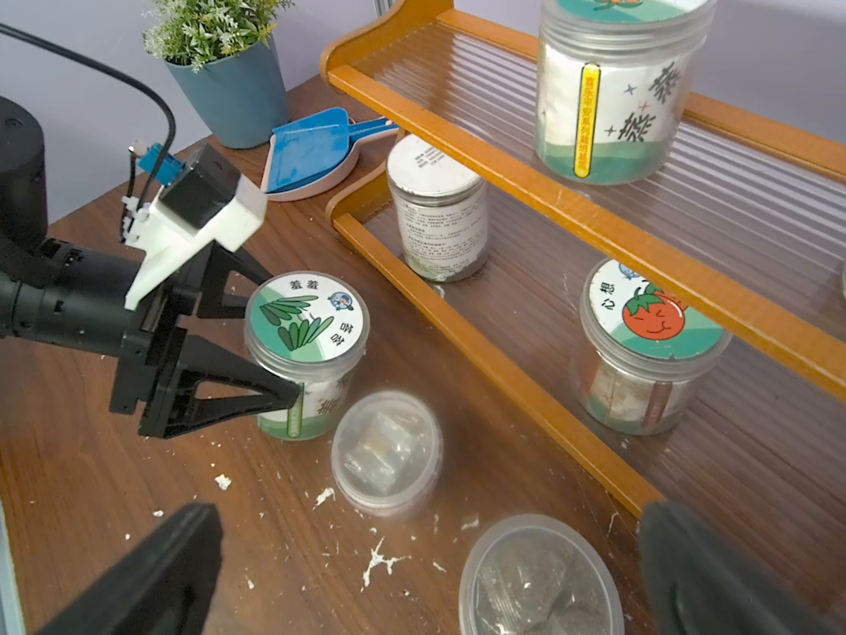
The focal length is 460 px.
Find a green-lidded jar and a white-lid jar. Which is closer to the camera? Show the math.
Green-lidded jar: at (305, 315), depth ≈ 32.2 cm
White-lid jar: at (623, 12), depth ≈ 22.0 cm
Depths: 22.0 < 32.2
Closer: white-lid jar
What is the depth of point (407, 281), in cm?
42.5
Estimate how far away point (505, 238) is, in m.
0.462
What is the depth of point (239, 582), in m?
0.311
